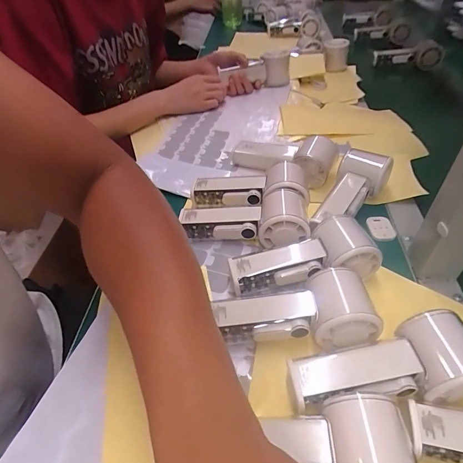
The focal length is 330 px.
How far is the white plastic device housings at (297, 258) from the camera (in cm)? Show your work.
Endpoints: (228, 264), (375, 243)
Real size ≈ 15.8 cm
Size in the image = sqrt((375 - 228)^2 + (264 - 243)^2) = 148 px
Distance from the camera = focal length * real size / size in the image = 330 * 15.8 / 148 = 35.2 cm
